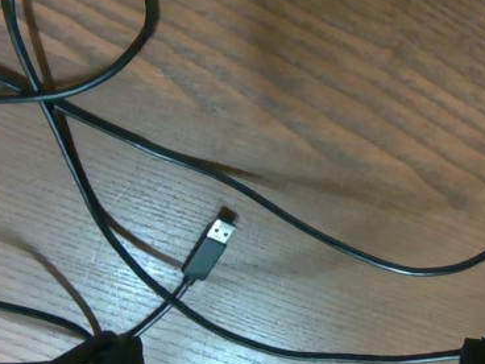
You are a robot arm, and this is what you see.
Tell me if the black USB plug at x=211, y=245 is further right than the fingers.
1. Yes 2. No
2
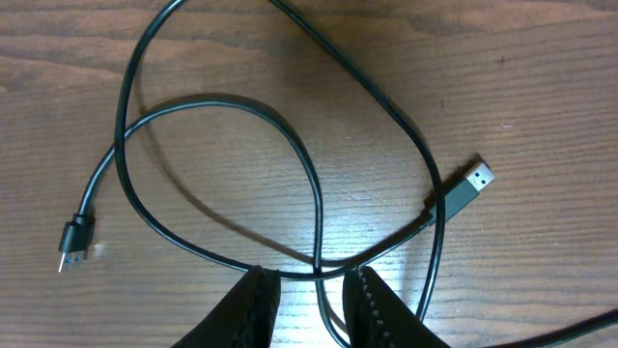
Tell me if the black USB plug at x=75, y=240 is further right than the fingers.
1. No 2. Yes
1
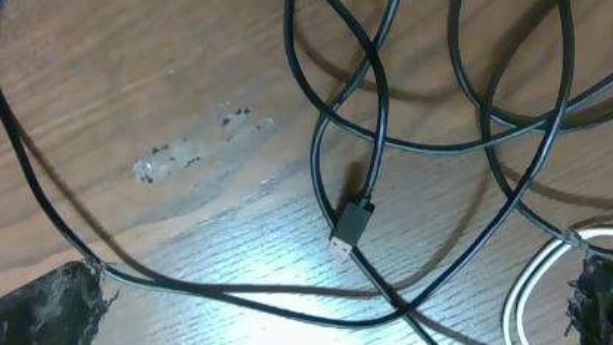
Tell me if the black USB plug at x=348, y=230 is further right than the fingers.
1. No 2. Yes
2
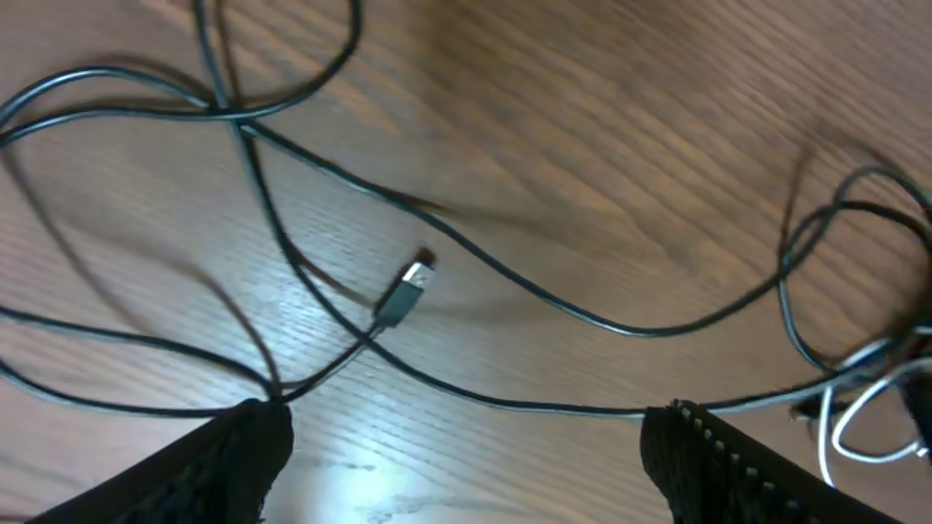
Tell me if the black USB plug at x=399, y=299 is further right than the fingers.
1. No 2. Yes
1
